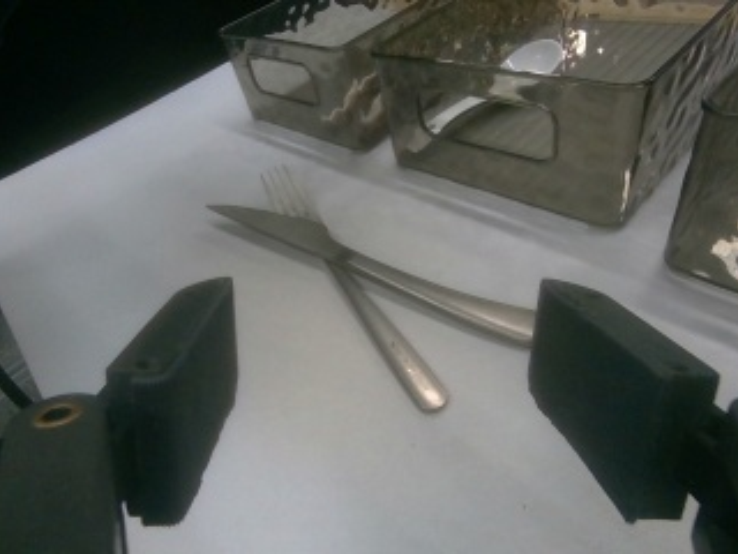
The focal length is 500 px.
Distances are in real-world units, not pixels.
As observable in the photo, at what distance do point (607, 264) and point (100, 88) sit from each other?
1.130 metres

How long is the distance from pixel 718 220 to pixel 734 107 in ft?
0.157

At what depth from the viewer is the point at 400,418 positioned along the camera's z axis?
20.5 centimetres

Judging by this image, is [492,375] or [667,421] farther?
[492,375]

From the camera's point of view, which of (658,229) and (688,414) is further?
(658,229)

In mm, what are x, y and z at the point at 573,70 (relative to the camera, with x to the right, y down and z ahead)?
(153, -155, 385)

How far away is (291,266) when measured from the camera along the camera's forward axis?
11.31 inches

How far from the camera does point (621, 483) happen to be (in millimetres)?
77

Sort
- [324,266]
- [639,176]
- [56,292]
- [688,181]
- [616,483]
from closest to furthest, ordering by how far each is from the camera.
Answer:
[616,483] → [688,181] → [639,176] → [324,266] → [56,292]

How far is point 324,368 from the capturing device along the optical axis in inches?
9.10

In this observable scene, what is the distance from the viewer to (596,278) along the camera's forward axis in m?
0.238

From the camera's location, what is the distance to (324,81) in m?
0.338

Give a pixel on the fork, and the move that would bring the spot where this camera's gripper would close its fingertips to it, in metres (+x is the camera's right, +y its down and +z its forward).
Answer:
(296, 192), offset (-0.052, -0.064, 0.230)

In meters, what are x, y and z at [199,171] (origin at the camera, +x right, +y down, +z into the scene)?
(-0.136, -0.084, 0.395)

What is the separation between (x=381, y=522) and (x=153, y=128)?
44.0 centimetres

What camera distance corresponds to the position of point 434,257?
0.270 meters

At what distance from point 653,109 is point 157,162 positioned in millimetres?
367

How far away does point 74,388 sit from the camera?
0.250 m
